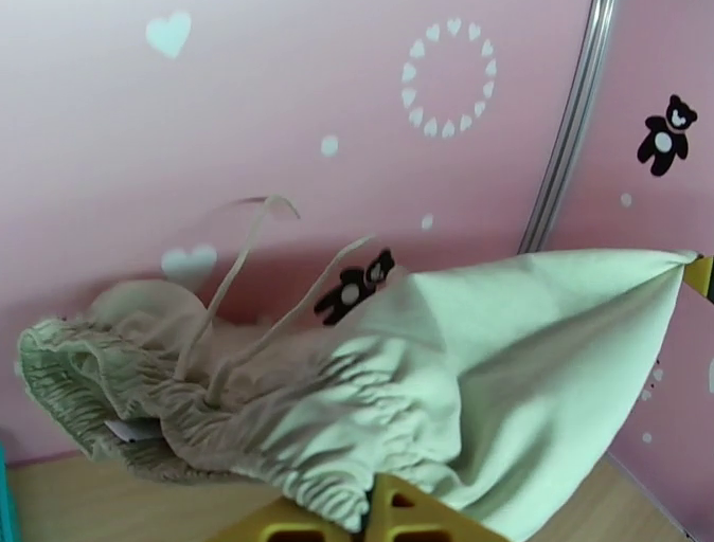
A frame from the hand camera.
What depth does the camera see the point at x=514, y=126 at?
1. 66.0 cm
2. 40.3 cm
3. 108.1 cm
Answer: 1
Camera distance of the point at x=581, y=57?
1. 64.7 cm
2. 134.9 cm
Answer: 1
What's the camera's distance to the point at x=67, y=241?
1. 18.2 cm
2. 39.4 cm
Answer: 2
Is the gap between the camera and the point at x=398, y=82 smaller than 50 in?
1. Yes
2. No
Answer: 1
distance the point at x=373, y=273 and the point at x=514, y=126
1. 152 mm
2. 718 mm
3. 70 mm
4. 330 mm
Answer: 4
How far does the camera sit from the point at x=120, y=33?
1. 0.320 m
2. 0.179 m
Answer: 1
